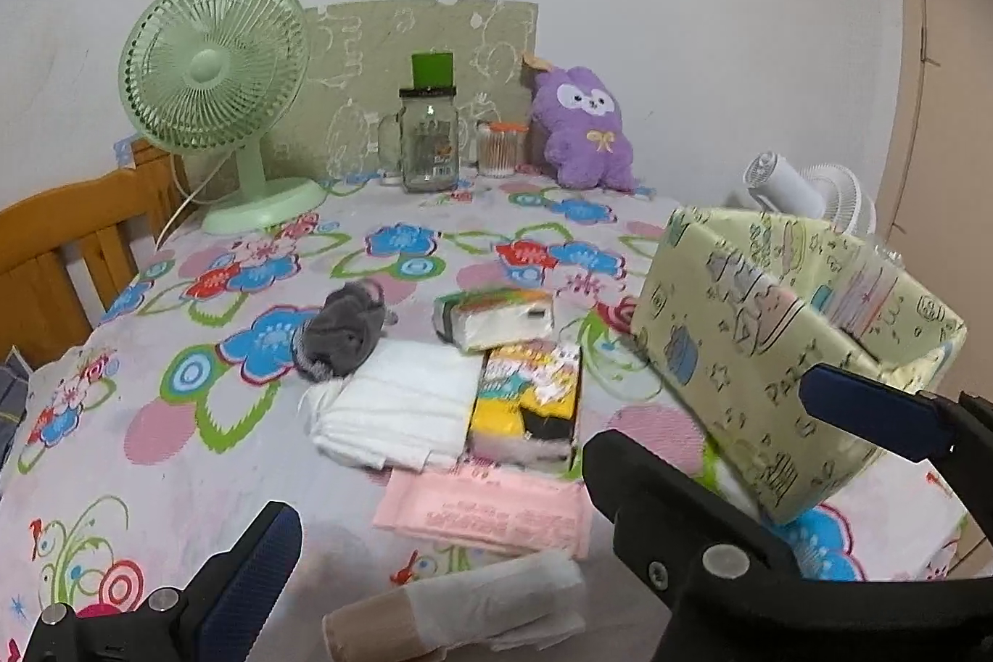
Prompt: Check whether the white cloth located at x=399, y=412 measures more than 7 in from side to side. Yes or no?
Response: No

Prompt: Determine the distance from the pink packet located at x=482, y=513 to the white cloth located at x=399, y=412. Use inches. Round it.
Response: My estimate is 2 in.

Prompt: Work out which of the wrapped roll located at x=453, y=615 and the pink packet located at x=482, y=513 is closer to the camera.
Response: It's the wrapped roll.

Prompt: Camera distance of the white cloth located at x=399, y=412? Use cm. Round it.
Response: 20 cm from the camera.

